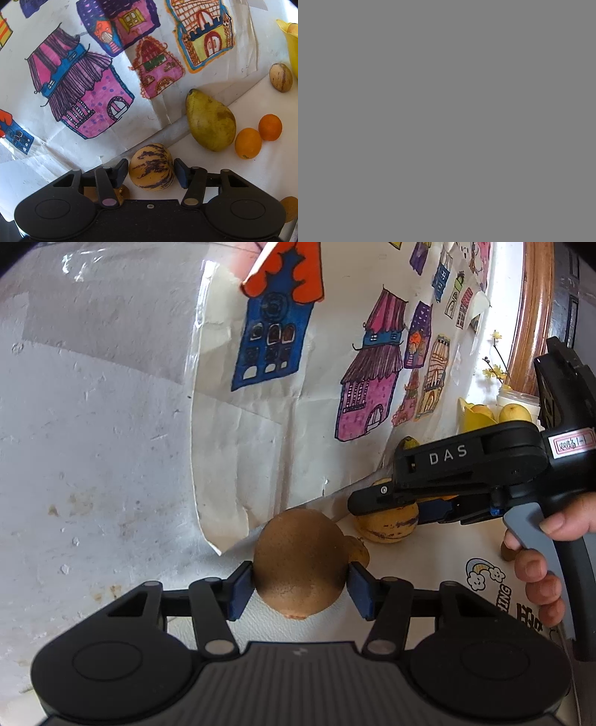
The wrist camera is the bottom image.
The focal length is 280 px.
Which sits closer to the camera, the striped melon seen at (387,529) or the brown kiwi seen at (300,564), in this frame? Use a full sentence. Measured from the camera, the closer of the striped melon seen at (387,529) and the brown kiwi seen at (300,564) is the brown kiwi.
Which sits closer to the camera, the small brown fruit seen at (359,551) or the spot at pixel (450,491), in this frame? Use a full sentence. Measured from the camera, the closer of the small brown fruit seen at (359,551) and the spot at pixel (450,491) is the spot at pixel (450,491).
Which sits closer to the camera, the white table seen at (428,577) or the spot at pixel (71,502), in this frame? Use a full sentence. Measured from the camera, the closer of the white table seen at (428,577) and the spot at pixel (71,502) is the spot at pixel (71,502).
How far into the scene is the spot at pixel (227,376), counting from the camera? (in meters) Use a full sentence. From the viewpoint of this photo, the spot at pixel (227,376) is 0.09 meters away.
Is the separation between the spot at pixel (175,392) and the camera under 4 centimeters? no
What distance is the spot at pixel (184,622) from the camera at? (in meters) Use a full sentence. The camera is separated from the spot at pixel (184,622) by 0.13 meters.
